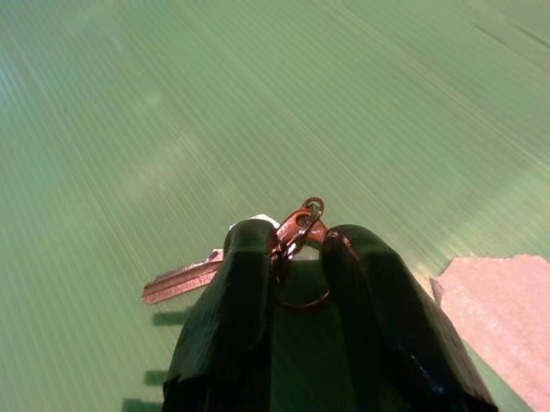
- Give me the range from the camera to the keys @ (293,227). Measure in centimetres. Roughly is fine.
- 12cm.
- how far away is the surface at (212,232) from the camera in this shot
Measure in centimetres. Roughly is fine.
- 13cm.
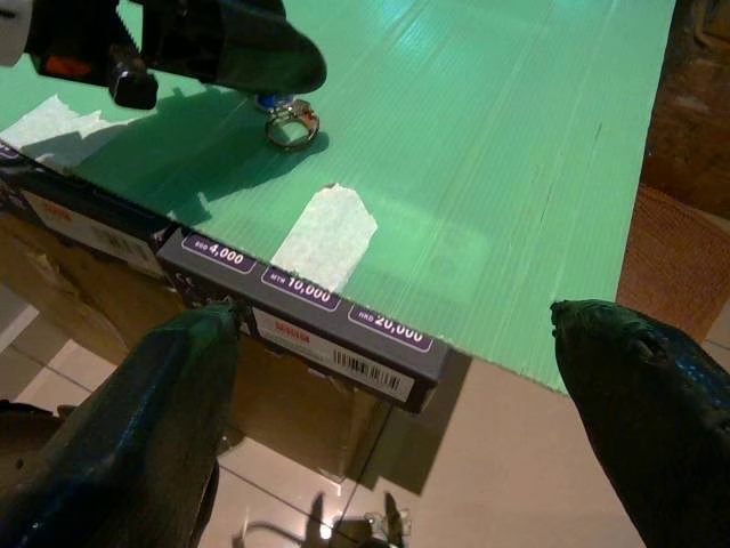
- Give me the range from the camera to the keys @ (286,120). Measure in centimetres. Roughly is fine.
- 24cm.
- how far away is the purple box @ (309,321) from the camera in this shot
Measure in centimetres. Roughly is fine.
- 19cm.
